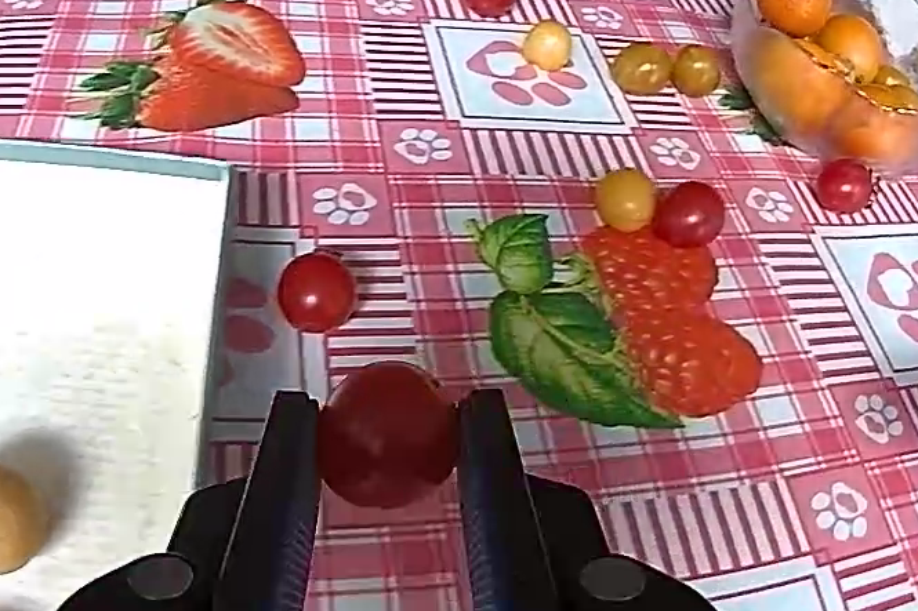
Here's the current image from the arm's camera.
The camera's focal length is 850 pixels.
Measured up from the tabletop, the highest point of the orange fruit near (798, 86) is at 4.6 centimeters.
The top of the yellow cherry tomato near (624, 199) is 1.6 centimeters above the tabletop.
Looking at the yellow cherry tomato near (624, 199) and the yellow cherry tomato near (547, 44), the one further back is the yellow cherry tomato near (547, 44).
